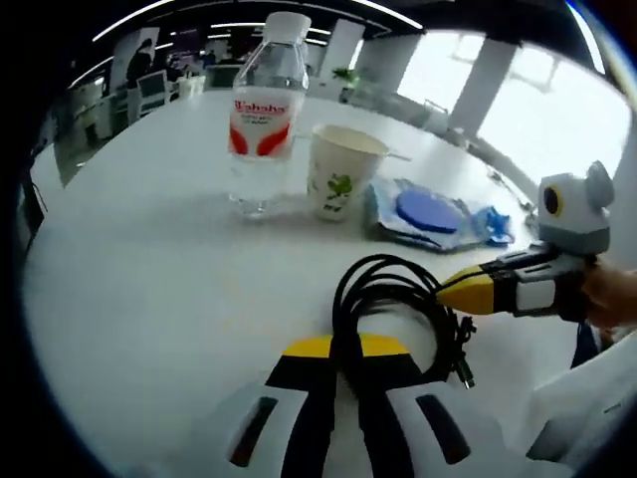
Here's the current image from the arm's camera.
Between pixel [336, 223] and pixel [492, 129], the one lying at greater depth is pixel [492, 129].
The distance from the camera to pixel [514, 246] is 0.345 m.
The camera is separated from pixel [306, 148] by 0.318 m.
